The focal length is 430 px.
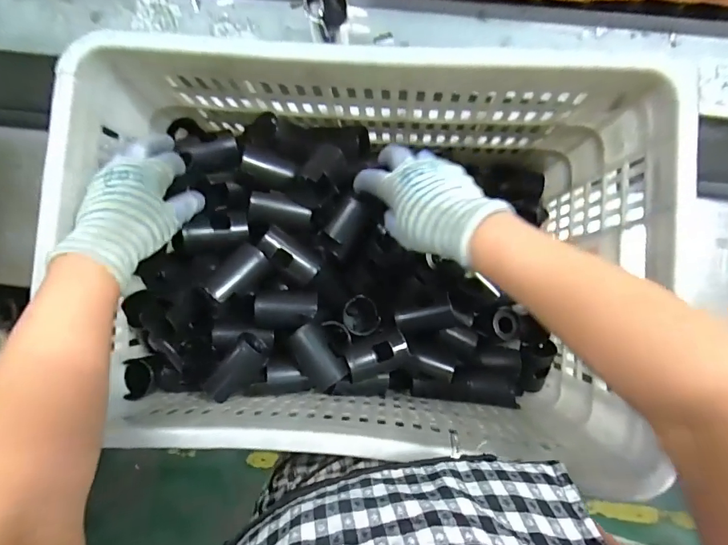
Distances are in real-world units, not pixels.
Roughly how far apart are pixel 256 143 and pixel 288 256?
0.137 meters

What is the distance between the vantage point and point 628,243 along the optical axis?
40.1 centimetres

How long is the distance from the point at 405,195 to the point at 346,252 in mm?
109

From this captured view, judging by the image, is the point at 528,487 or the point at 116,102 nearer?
the point at 528,487

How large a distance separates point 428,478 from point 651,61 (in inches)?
18.41

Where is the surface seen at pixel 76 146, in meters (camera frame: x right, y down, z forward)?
(-0.252, -0.111, 0.375)

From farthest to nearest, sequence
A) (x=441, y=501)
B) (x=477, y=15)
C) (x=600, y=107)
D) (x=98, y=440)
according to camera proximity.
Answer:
(x=477, y=15), (x=600, y=107), (x=98, y=440), (x=441, y=501)

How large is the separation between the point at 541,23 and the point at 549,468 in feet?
1.419

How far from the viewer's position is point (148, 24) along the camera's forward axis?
479 millimetres

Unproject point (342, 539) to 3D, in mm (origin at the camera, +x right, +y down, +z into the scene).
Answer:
(-11, 136, 218)

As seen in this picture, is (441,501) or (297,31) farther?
(297,31)

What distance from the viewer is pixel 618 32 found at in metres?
0.444

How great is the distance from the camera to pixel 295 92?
1.350 ft

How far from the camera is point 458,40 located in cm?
46.6

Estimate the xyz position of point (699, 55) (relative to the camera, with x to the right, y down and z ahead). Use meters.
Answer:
(0.342, -0.221, 0.435)

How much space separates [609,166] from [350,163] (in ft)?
0.885

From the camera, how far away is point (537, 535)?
0.223m

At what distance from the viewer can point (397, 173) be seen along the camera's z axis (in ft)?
1.331

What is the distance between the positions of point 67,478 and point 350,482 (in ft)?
0.600

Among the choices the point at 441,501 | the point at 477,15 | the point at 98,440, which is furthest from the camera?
the point at 477,15

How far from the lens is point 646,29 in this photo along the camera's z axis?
0.441m

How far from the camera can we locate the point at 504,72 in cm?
36.8
